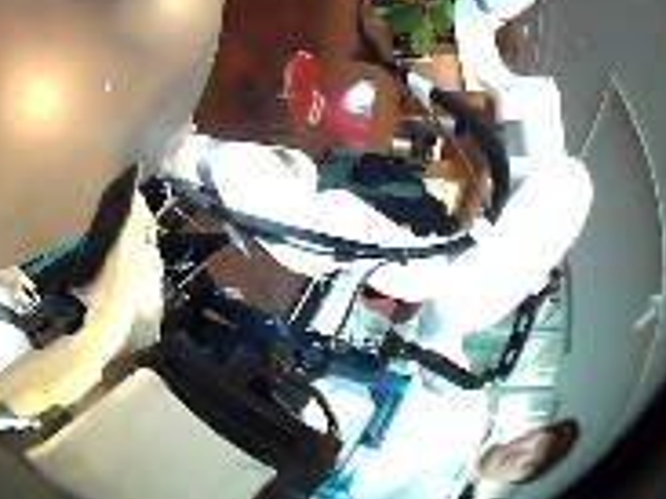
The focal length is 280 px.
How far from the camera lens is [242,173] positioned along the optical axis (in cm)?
39.5

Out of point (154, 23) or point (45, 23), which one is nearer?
point (45, 23)

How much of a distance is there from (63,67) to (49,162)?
13.3 centimetres

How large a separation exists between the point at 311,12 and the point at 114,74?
248.4 cm

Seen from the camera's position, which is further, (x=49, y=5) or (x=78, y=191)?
(x=78, y=191)

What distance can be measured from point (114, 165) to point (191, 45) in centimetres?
25.8

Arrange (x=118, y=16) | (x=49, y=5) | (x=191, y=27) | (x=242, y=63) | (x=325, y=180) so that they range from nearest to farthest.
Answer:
1. (x=49, y=5)
2. (x=118, y=16)
3. (x=191, y=27)
4. (x=242, y=63)
5. (x=325, y=180)

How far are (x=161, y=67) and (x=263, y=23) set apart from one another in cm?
163.9

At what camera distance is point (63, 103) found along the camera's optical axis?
21.2 cm

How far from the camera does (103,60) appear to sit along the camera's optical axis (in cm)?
22.7

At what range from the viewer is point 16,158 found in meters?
0.19

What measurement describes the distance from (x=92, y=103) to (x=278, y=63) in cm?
187.7

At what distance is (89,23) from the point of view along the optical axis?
17.8 centimetres

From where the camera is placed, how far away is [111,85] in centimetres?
25.7

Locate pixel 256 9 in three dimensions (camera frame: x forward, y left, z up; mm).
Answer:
(1280, 442, 1528)

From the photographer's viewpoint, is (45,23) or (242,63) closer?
(45,23)

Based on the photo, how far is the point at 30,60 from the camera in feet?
0.47

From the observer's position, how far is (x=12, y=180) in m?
0.20

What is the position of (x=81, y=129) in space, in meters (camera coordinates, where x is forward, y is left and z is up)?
(0.252, 0.336, 0.122)

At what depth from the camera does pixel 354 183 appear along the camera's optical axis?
2715 millimetres

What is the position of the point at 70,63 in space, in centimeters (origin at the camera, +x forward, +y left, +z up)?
(19.0, 33.4, 19.4)

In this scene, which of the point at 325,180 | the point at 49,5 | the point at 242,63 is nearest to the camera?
the point at 49,5

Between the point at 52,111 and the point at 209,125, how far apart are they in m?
1.30
